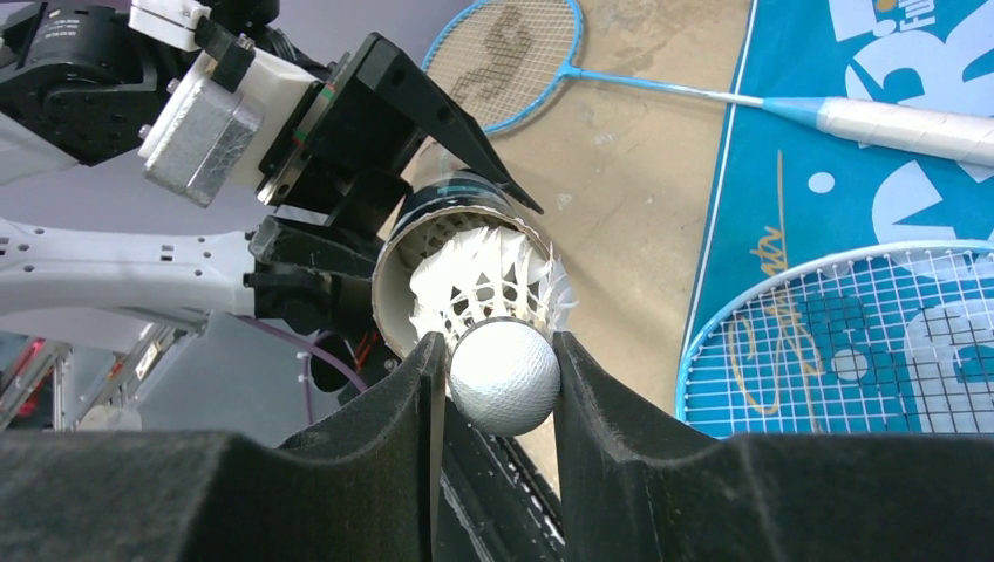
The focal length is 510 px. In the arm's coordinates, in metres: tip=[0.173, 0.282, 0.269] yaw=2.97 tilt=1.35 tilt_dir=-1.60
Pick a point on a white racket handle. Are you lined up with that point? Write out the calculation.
White racket handle: at (923, 131)
Spot straight below the gripper: (501, 340)
Error right in the image ≈ 0.162 m
Error up in the image ≈ 0.169 m
Image right, in the arm's axes = (cos(yaw), sin(yaw)) = (cos(2.97), sin(2.97)) = (-0.985, 0.171)
Image up, in the arm's axes = (-sin(yaw), cos(yaw)) = (-0.171, -0.985)
Move = error right · image right + error up · image up = 0.162 · (-0.985, 0.171) + 0.169 · (-0.171, -0.985) = (-0.188, -0.139) m
New position = tip + move = (0.173, 0.282) + (-0.188, -0.139) = (-0.015, 0.143) m
Length of the move = √((-0.188)² + (-0.139)²) = 0.234 m
Lined up (within 0.02 m)? 0.234 ≥ 0.02, so no
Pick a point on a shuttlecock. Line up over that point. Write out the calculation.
Shuttlecock: at (491, 289)
Spot straight below the gripper: (501, 340)
Error right in the image ≈ -0.001 m
Error up in the image ≈ 0.016 m
Image right, in the arm's axes = (cos(yaw), sin(yaw)) = (cos(2.97), sin(2.97)) = (-0.985, 0.171)
Image up, in the arm's axes = (-sin(yaw), cos(yaw)) = (-0.171, -0.985)
Move = error right · image right + error up · image up = -0.001 · (-0.985, 0.171) + 0.016 · (-0.171, -0.985) = (-0.002, -0.016) m
New position = tip + move = (0.173, 0.282) + (-0.002, -0.016) = (0.171, 0.266) m
Length of the move = √((-0.002)² + (-0.016)²) = 0.016 m
Lined up before the move (within 0.02 m)? 0.016 < 0.02, so yes
